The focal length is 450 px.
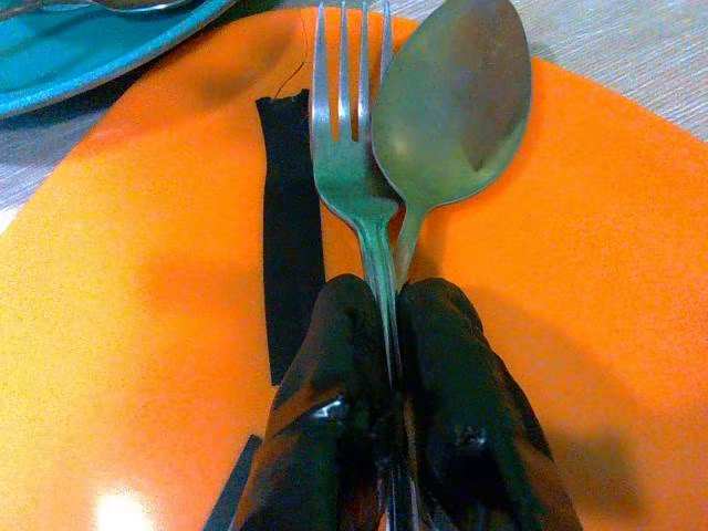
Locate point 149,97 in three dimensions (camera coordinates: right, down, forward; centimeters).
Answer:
(-6.1, -4.9, 13.4)

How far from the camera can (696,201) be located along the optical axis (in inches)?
4.34

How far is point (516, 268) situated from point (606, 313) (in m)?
0.023

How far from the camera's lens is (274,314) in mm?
112

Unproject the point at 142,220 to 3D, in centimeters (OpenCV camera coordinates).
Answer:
(-5.9, -1.1, 12.4)

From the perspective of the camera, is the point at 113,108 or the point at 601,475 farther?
the point at 113,108

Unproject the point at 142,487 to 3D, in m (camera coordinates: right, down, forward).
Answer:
(-0.048, 0.051, 0.101)

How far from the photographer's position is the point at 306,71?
0.134 meters

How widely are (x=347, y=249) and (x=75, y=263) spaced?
2.93 inches

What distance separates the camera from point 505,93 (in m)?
0.116

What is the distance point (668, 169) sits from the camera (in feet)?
0.375

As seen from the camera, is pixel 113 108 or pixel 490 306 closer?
pixel 490 306

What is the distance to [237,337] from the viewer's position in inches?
4.40

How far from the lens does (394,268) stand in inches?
4.12

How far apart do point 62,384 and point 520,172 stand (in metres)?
0.129

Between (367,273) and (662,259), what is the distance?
7.1 centimetres

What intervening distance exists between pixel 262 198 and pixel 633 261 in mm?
96

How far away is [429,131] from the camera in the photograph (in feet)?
0.373

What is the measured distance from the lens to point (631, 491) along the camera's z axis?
9.0 cm

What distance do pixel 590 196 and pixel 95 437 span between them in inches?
5.35

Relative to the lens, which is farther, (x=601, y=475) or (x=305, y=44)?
(x=305, y=44)
